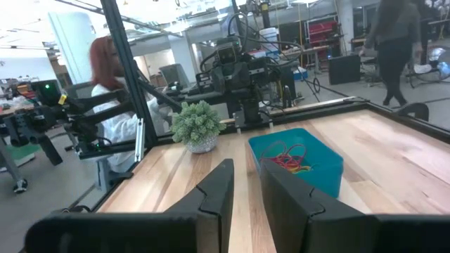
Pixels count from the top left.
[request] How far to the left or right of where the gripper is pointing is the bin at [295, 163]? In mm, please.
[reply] Right by 134 millimeters.
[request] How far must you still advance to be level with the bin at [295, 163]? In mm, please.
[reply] 328 millimeters.
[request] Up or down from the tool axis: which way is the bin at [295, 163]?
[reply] Down.
